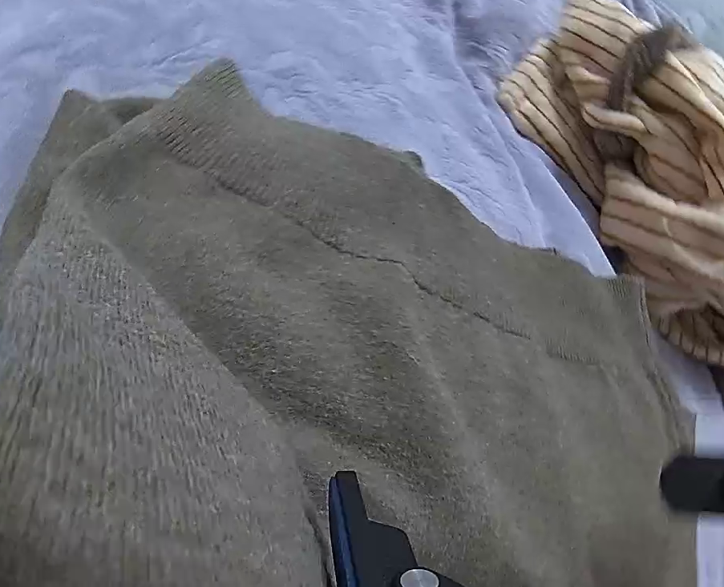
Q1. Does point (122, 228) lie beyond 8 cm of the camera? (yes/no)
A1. yes

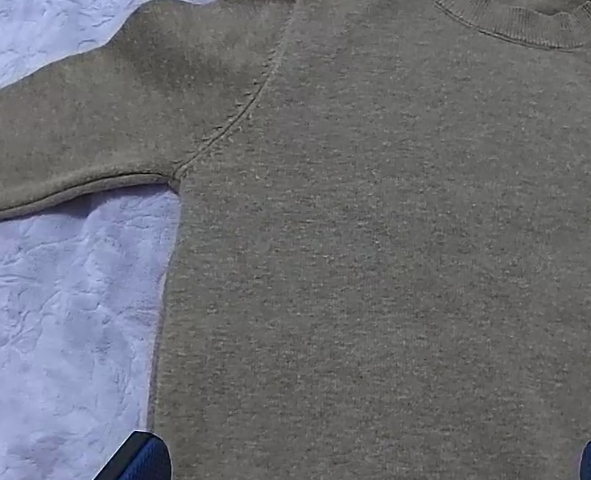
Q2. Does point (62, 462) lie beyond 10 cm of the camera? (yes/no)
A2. yes

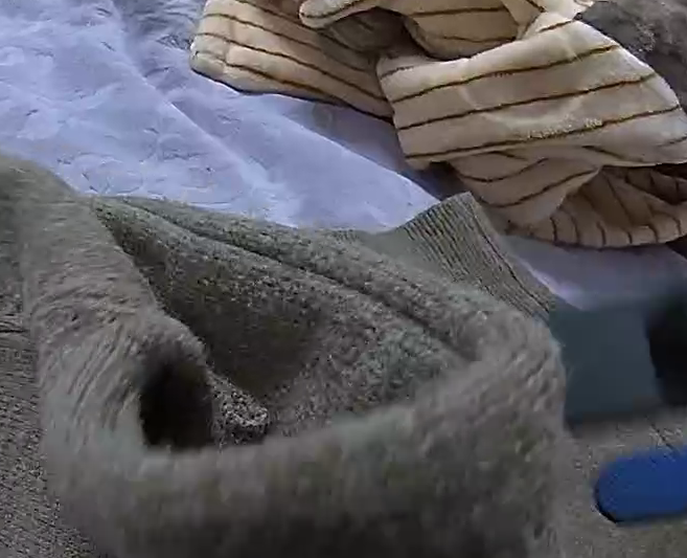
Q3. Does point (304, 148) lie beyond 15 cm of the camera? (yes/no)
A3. yes

